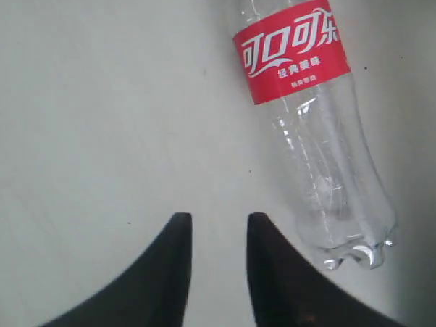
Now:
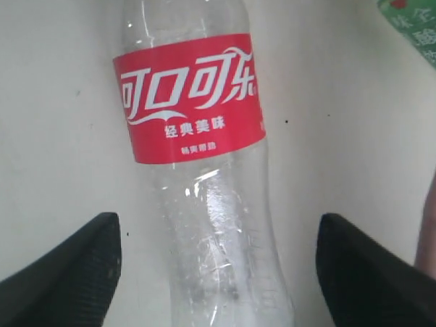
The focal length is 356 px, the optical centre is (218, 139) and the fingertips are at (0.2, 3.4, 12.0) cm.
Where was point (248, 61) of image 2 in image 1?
[330, 17]
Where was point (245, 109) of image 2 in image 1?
[333, 49]
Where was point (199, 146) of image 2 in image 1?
[304, 80]
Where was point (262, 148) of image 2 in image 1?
[349, 80]
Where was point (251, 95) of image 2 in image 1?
[336, 40]
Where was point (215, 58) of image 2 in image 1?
[307, 16]
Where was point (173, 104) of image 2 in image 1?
[282, 53]
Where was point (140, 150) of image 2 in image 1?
[260, 93]
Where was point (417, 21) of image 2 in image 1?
out of view
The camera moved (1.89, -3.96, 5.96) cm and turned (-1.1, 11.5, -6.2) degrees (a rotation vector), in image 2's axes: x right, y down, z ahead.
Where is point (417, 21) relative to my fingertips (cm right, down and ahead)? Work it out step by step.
In image 1: out of view, so can't triangulate
Depth by eye ≈ 16.5 cm
Right of the camera = (x − centre x) × depth / focal length = (417 − 218) × 16.5 / 356 = 9.2 cm
Down from the camera = (y − centre y) × depth / focal length = (21 − 139) × 16.5 / 356 = -5.5 cm
Offset = (right, down, depth) − fingertips = (9.2, -5.5, 16.5) − (0.2, 3.4, 12.0) = (9.0, -8.9, 4.5) cm
Would closing now pinch that exact spot? no
